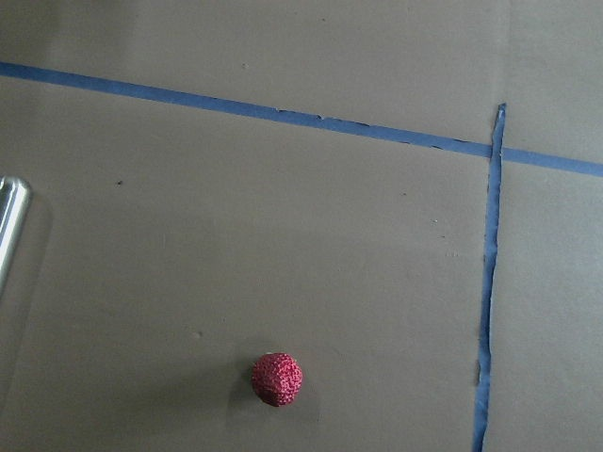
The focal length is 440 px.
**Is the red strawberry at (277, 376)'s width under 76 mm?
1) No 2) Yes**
2)

